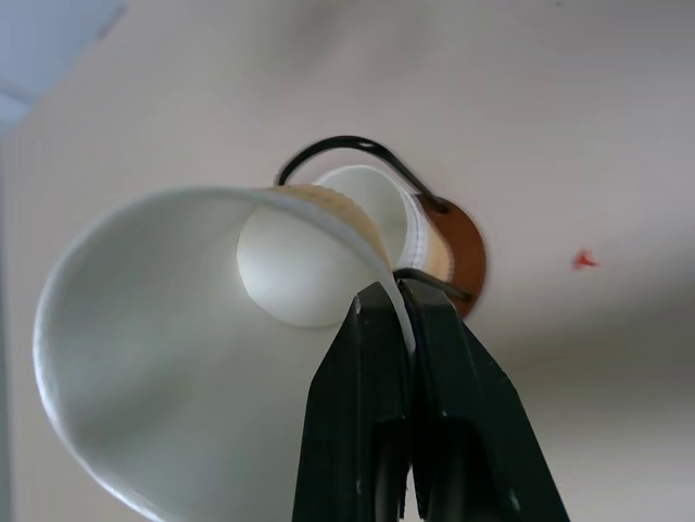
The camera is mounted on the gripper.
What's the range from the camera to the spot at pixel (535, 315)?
around 26.4 centimetres

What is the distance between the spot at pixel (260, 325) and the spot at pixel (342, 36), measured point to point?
around 31.1 centimetres

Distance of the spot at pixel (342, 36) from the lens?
around 36.8 centimetres

